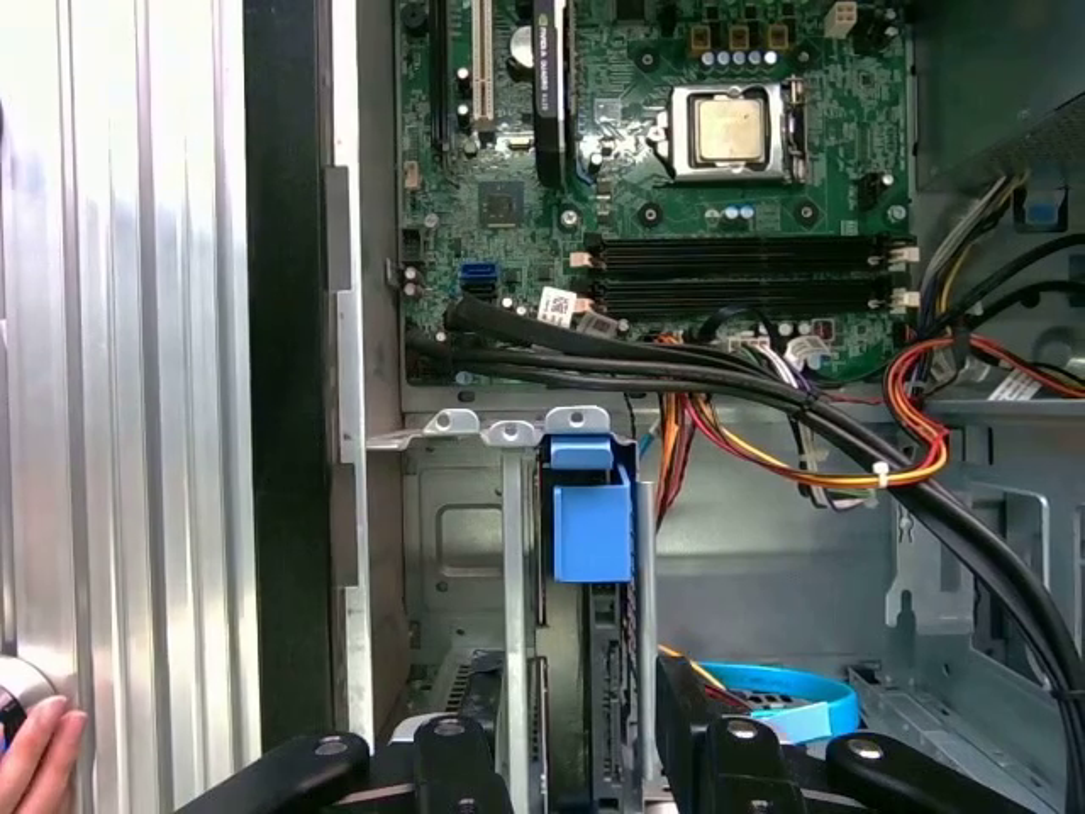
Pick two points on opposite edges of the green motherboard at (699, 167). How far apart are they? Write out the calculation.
Actual size ≈ 24.3 cm
Endpoints: (400, 167), (907, 167)
Size in the image = 907 − 400 = 507 px
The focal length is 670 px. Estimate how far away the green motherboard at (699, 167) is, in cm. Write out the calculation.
Depth = focal length × actual size ÷ size in the image = 670 × 24.3 ÷ 507 = 32.1 cm
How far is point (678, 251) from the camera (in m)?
0.315
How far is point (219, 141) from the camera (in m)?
0.340
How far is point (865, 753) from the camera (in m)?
0.104
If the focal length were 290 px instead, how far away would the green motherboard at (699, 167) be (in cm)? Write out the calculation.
Depth = focal length × actual size ÷ size in the image = 290 × 24.3 ÷ 507 = 13.9 cm
